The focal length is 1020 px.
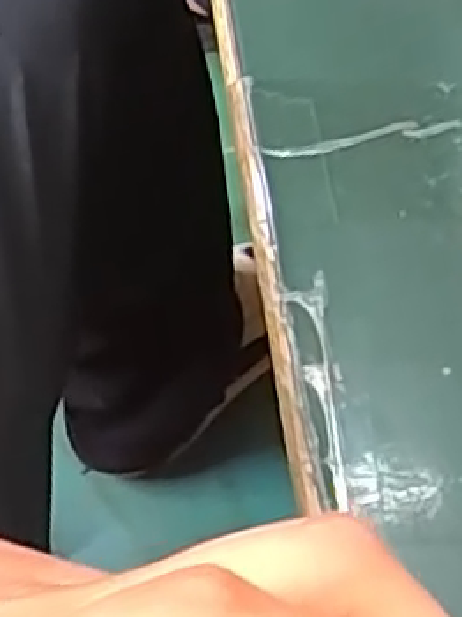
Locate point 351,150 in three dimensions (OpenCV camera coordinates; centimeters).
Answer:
(3.4, -4.5, 29.1)

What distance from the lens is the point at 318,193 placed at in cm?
28.5

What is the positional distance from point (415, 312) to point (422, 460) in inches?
1.50

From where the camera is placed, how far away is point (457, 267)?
0.931 feet

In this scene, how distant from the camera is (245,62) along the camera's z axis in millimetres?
296

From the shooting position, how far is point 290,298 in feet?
0.901

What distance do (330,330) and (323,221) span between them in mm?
31

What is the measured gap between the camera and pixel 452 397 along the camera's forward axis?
0.271 meters

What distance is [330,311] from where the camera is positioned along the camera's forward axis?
274mm

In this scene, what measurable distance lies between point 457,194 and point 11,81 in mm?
247

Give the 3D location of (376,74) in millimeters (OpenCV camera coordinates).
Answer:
(42, -69, 301)

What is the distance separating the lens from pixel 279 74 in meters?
0.297

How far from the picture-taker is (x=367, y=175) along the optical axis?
0.289 m

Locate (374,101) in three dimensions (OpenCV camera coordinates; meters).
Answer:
(0.041, -0.060, 0.298)

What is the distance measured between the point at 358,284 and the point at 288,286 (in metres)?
0.019

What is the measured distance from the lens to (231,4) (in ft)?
1.005
